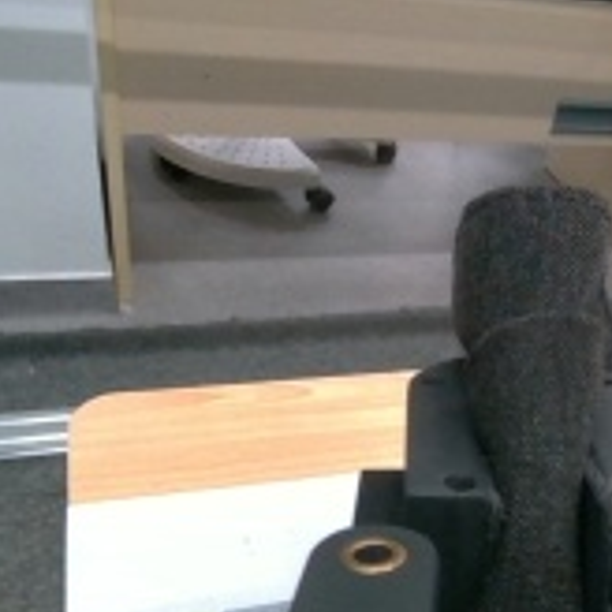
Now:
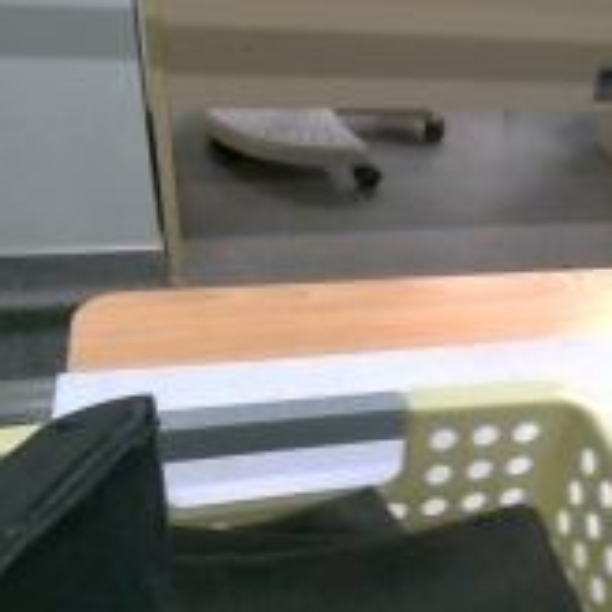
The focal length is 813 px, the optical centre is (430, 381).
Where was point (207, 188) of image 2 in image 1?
[154, 208]
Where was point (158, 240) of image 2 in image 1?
[107, 268]
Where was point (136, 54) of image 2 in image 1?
[90, 79]
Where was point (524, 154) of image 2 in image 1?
[475, 178]
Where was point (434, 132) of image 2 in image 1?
[386, 154]
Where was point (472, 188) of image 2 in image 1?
[425, 212]
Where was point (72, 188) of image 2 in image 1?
[17, 214]
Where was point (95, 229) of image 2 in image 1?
[40, 256]
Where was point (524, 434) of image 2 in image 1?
hidden
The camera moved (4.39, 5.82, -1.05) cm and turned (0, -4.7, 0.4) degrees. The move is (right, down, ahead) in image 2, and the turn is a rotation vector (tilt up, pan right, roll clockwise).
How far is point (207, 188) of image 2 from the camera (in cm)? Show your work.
In image 1: (154, 208)
Lens distortion: small
Corrected for the turn = (154, 208) rotated by (0, 4.7, -0.4) degrees = (225, 214)
Disparity in y = 214 - 188 = 26 px
Pixels from centre = 214 - 381 = -167 px
Depth = (focal length · move down - pixels from centre · move ahead) / disparity = (813 · 5.82 - (-167) · (-1.05)) / 26 = (4731.66 - 175.35) / 26 = 4556.31 / 26 = 175.2 cm
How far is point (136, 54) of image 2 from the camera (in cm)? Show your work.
In image 1: (90, 79)
Lens distortion: small
Corrected for the turn = (90, 79) rotated by (0, 4.7, -0.4) degrees = (164, 90)
Disparity in y = 90 - 54 = 36 px
Pixels from centre = 90 - 381 = -291 px
Depth = (focal length · move down - pixels from centre · move ahead) / disparity = (813 · 5.82 - (-291) · (-1.05)) / 36 = (4731.66 - 305.55) / 36 = 4426.11 / 36 = 122.9 cm
